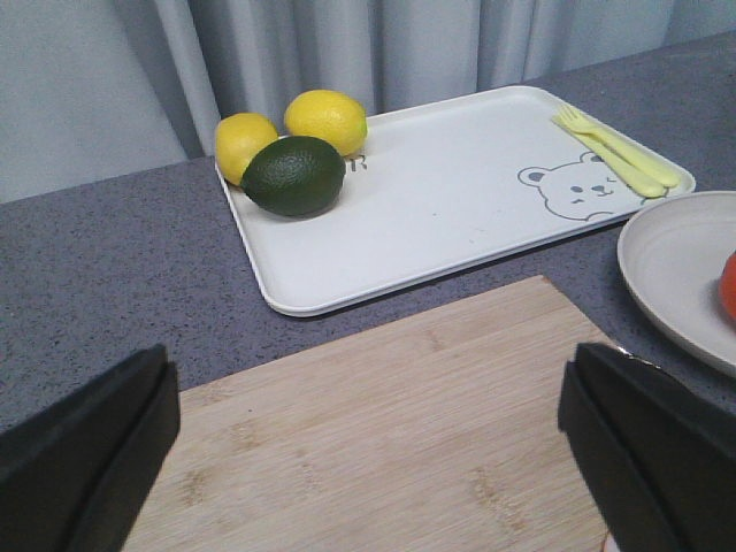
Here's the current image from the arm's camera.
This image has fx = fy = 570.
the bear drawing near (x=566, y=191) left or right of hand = right
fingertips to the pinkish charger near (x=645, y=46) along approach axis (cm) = not found
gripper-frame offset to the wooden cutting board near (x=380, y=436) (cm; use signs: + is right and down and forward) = (0.8, 12.3, 14.8)
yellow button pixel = not in this picture
